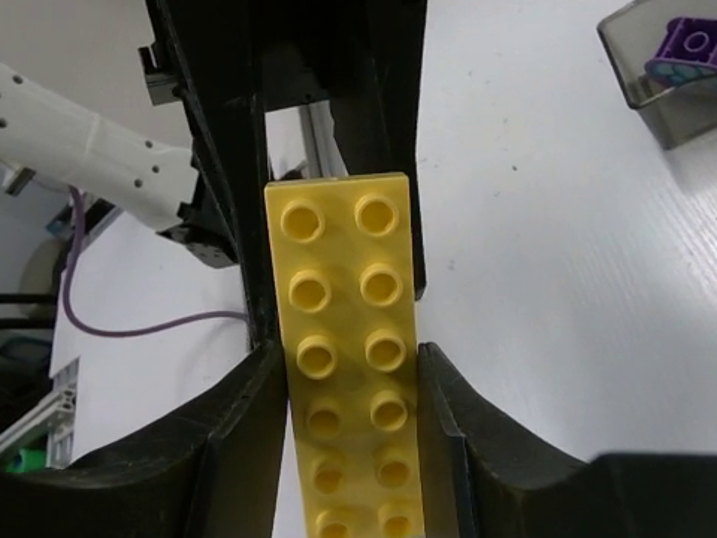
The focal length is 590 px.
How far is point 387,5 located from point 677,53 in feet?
1.018

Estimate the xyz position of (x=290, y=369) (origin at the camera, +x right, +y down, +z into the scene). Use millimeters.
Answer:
(-16, 24, 140)

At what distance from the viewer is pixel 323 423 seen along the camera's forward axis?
0.143 meters

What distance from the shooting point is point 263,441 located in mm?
111

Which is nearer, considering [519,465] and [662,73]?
[519,465]

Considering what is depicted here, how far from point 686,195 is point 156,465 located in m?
0.390

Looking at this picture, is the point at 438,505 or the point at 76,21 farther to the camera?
the point at 76,21

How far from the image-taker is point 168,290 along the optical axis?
790 millimetres

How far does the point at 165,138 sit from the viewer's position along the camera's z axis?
0.854 metres

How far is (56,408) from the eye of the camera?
87.1 cm

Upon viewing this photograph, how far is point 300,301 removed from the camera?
13.7cm

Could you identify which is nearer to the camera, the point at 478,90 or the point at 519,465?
the point at 519,465

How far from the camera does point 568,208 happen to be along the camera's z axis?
42.7 centimetres

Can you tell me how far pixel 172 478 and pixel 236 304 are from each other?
2.016ft

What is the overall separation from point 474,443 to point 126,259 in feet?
2.992

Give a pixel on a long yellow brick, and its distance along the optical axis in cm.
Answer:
(345, 356), 14.0 cm

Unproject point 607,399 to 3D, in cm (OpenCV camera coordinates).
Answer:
(15.7, 8.3, 36.3)

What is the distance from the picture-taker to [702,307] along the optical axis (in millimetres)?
343
